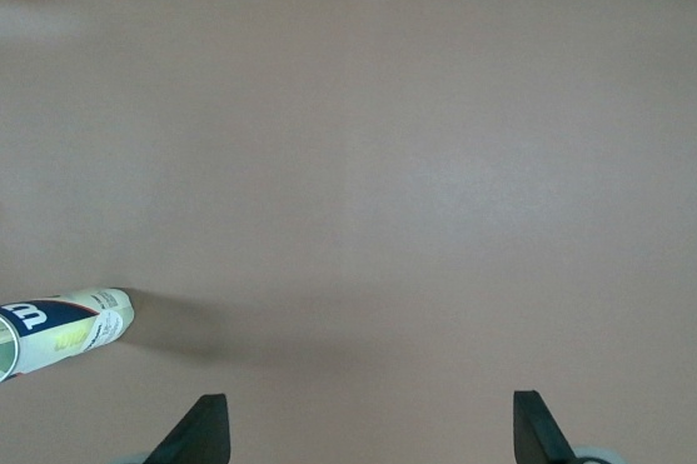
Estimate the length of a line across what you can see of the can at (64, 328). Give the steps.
Real span ≈ 7.0 cm
Edge pixels: (58, 296), (69, 356)
Span in the image = √((69 − 58)² + (356 − 296)²) = 61 px
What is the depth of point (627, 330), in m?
0.650
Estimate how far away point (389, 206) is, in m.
0.652
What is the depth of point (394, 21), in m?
0.655
